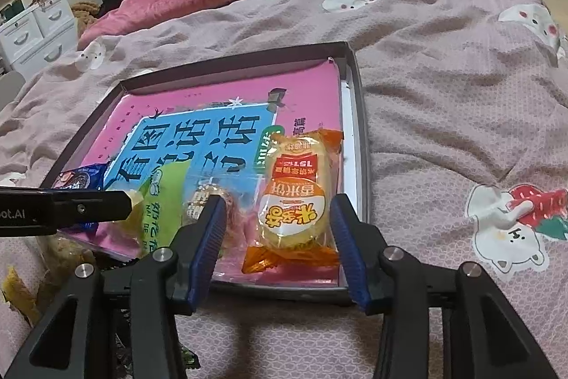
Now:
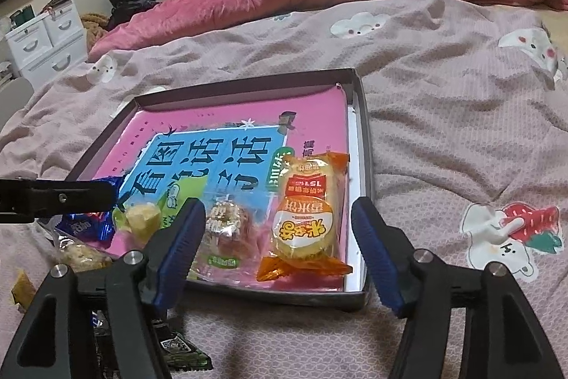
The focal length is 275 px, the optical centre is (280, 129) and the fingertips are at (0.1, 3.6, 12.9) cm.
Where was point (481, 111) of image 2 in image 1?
[483, 86]
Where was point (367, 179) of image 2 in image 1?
[363, 159]
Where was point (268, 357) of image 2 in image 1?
[257, 356]
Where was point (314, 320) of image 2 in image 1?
[307, 316]
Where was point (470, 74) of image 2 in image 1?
[471, 47]
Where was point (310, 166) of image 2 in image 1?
[300, 144]
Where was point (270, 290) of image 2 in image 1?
[255, 285]
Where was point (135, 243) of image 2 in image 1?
[120, 233]
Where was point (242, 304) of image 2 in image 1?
[228, 299]
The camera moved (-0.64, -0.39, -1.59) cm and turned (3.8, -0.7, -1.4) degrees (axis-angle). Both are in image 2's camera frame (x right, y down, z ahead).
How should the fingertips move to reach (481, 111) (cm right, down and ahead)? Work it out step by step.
In image 1: (483, 86)
Lens distortion: too large to triangulate
Depth by eye ≈ 19.8 cm
Right of the camera ≈ 18.0 cm
Down from the camera ≈ -1.7 cm
Offset = (right, down, depth) − fingertips = (18.0, -1.7, 19.8) − (0.1, 3.6, 12.9) = (17.9, -5.3, 6.9) cm
Would the fingertips close on that exact spot? no
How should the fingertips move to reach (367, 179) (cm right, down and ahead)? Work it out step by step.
In image 1: (363, 159)
Lens distortion: small
With the camera's turn undone = (363, 159) rotated by (-3.8, 0.7, 1.4) degrees = (367, 180)
Shift in y = 180 − 179 = 1 px, too small to triangulate
Depth by eye ≈ 16.7 cm
Right of the camera ≈ 5.5 cm
Down from the camera ≈ 3.2 cm
Offset = (right, down, depth) − fingertips = (5.5, 3.2, 16.7) − (0.1, 3.6, 12.9) = (5.4, -0.4, 3.8) cm
Would the fingertips close on that exact spot? no
